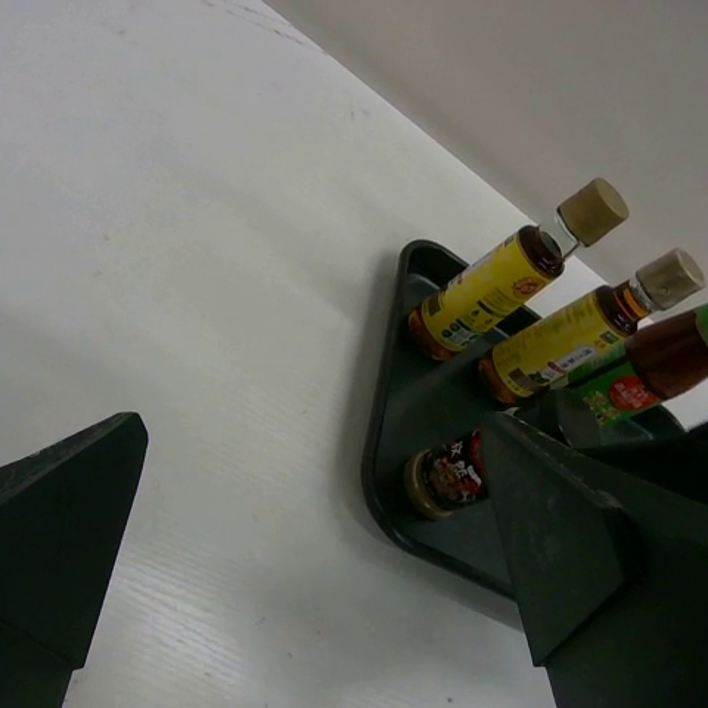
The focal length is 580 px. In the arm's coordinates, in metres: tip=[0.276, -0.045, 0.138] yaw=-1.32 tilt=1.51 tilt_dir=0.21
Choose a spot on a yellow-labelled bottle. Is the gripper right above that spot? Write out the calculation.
Yellow-labelled bottle: at (527, 261)
Going straight down, the gripper lands at: (142, 552)
Gap right in the picture ≈ 0.157 m
Gap up in the picture ≈ 0.167 m
Picture right, in the arm's axes = (cos(yaw), sin(yaw)) = (cos(-1.32), sin(-1.32)) = (0.248, -0.969)
Picture up, in the arm's axes = (-sin(yaw), cos(yaw)) = (0.969, 0.248)
Move = gap right × picture right + gap up × picture up = 0.157 × (0.248, -0.969) + 0.167 × (0.969, 0.248) = (0.201, -0.111) m
Target = tip + move = (0.276, -0.045) + (0.201, -0.111) = (0.477, -0.156) m
Length of the move = √(0.201² + (-0.111)²) = 0.230 m
Lined up (within 0.02 m)? 0.230 ≥ 0.02, so no
